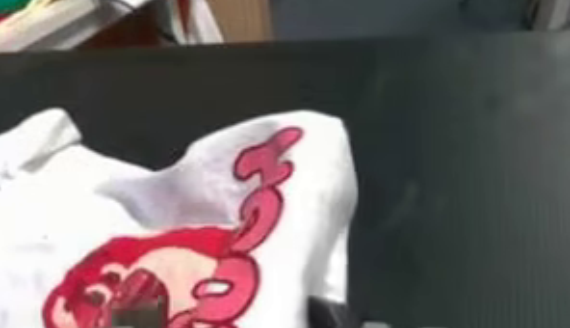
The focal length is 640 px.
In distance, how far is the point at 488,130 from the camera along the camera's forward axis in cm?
39.6

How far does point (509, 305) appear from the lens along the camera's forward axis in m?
0.267

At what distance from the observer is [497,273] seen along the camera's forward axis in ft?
0.936

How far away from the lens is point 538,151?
1.200ft

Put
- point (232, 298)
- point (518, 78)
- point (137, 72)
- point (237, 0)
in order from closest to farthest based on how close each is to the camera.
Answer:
point (232, 298) → point (518, 78) → point (137, 72) → point (237, 0)

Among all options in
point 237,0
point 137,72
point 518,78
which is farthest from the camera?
point 237,0

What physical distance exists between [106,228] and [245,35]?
2428 mm

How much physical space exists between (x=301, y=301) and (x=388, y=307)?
0.168 feet

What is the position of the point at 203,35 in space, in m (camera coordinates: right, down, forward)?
(-0.168, -0.259, 1.273)

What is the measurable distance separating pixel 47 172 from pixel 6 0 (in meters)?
0.622

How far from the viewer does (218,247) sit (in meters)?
0.246

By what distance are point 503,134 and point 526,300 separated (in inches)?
5.64

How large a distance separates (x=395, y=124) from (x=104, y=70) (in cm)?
31.1

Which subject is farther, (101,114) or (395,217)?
(101,114)

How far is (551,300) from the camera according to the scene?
26.7cm

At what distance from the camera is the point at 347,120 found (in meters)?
0.433

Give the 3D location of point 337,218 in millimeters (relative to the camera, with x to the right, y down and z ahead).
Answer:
(19, 21, 242)

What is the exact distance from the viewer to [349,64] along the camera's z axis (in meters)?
0.520

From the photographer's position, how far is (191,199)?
10.90 inches

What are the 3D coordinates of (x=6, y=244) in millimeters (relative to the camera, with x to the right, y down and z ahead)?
(-122, 35, 264)

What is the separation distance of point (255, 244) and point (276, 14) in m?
3.546

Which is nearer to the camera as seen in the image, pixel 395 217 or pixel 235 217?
pixel 235 217

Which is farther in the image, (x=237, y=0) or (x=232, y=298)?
(x=237, y=0)
